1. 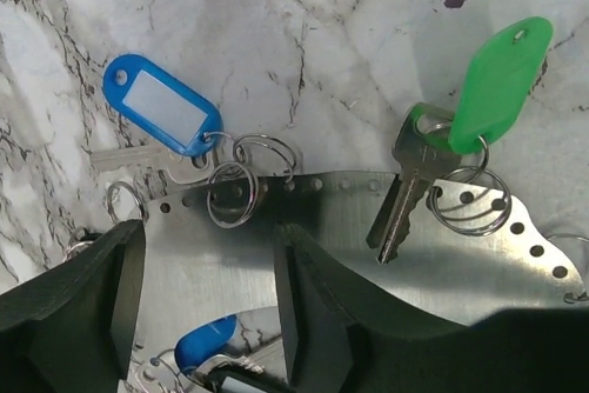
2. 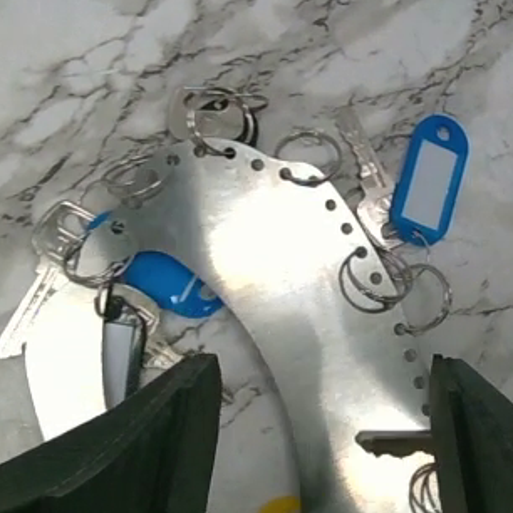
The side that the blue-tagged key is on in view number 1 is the left.
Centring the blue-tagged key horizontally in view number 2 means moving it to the left.
